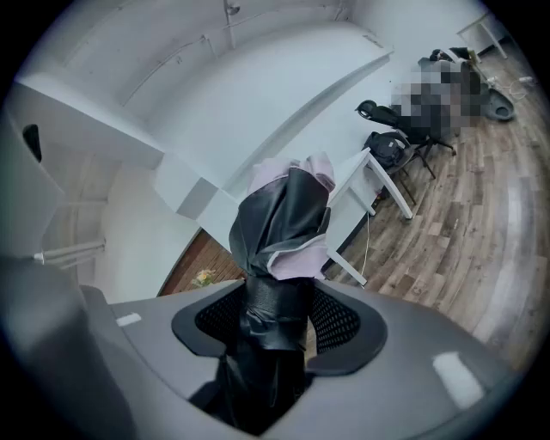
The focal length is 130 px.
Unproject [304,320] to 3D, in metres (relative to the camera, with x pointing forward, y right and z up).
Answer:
(0.089, 0.023, -0.084)

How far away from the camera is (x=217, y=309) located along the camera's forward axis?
0.070m

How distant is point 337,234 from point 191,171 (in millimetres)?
1612

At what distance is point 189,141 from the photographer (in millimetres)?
1138

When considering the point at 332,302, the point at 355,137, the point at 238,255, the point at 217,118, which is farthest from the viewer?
the point at 355,137

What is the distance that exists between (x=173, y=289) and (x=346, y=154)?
287.5 cm

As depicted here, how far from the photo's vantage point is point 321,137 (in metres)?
1.314

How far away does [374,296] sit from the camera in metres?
0.067

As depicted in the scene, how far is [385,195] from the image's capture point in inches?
52.87

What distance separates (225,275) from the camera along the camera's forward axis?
139.7 cm

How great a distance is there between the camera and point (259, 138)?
1155 mm

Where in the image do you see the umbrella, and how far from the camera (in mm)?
[283, 231], 96 mm

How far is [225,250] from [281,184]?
145.3 cm

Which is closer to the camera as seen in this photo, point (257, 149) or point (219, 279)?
point (257, 149)

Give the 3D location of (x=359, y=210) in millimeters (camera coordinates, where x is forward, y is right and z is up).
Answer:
(1389, 994, 83)

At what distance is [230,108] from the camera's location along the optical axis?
3.699 ft

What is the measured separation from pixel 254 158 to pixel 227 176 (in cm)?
36.8

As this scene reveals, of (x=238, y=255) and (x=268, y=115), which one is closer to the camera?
(x=238, y=255)
